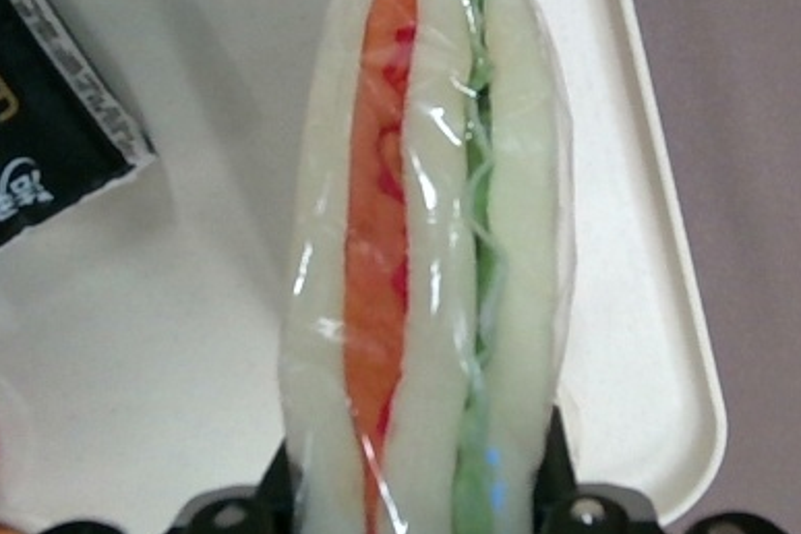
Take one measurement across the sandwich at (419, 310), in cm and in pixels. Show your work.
Real size ≈ 5.0 cm
Edges: (288, 298), (568, 325)
Size in the image = sqrt((568 - 288)^2 + (325 - 298)^2) = 281 px
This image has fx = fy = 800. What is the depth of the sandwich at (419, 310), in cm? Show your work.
Depth = focal length * real size / size in the image = 800 * 5.0 / 281 = 14.2 cm
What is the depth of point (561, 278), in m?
0.143
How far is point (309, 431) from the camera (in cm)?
13.2
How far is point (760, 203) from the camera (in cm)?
23.7
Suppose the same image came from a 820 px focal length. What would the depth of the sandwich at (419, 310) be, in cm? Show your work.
Depth = focal length * real size / size in the image = 820 * 5.0 / 281 = 14.6 cm
